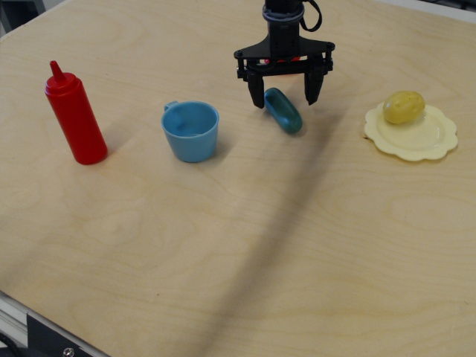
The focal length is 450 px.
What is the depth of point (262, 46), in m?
0.476
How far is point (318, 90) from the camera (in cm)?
49.3
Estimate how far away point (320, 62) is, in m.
0.473
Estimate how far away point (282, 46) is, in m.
0.452
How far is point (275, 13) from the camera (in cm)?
42.7
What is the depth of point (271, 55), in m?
0.465
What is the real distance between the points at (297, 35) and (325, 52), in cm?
4.0
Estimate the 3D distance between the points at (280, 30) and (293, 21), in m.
0.020
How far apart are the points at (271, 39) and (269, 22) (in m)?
0.021
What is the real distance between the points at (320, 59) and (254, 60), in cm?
6.8
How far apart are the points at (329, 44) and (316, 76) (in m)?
0.035
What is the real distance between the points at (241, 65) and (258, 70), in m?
0.019
